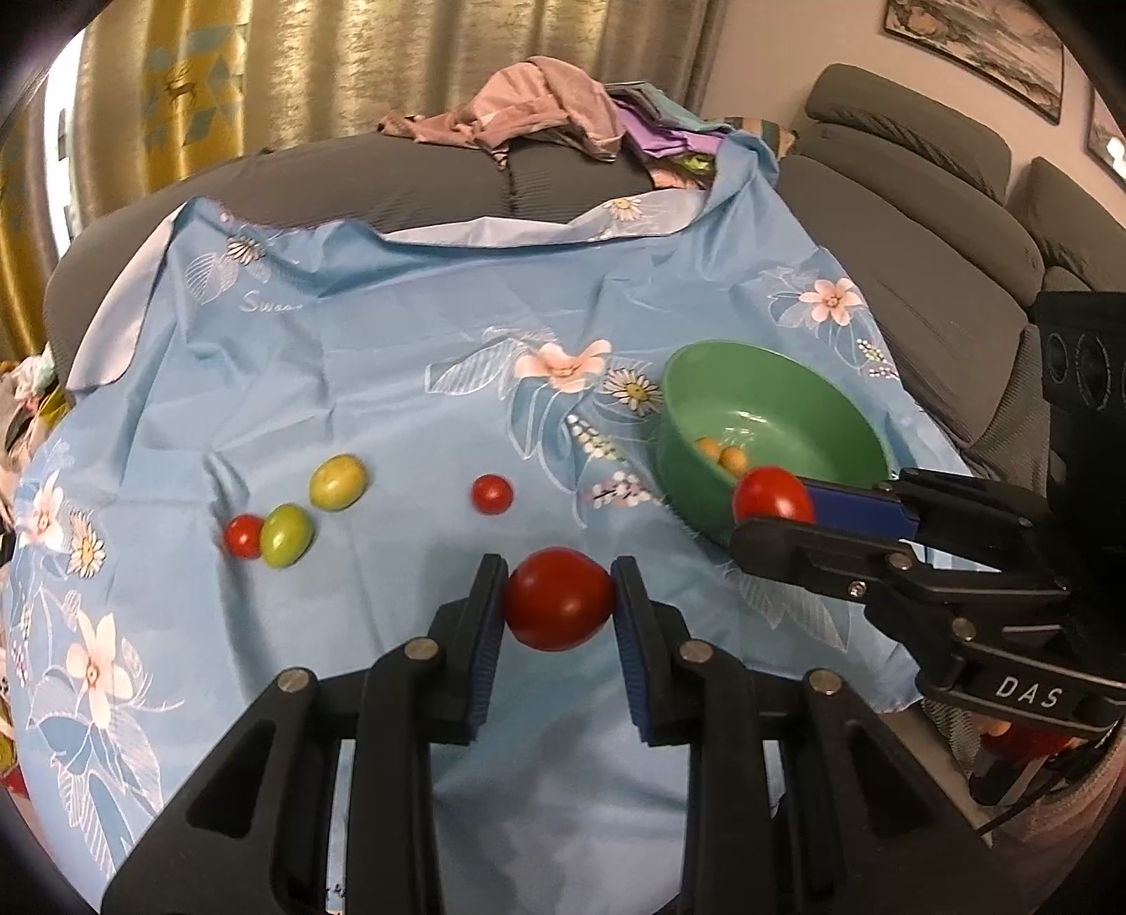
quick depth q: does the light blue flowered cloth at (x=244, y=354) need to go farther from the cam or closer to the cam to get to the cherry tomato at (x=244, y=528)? Closer
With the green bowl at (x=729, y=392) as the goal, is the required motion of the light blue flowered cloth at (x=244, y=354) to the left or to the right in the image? Right
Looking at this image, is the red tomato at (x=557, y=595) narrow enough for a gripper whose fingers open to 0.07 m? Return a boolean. True
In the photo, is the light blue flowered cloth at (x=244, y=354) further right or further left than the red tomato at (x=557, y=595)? Left
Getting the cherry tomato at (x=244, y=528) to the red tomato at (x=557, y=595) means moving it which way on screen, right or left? Right
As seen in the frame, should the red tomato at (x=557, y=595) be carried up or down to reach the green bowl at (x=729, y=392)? Up
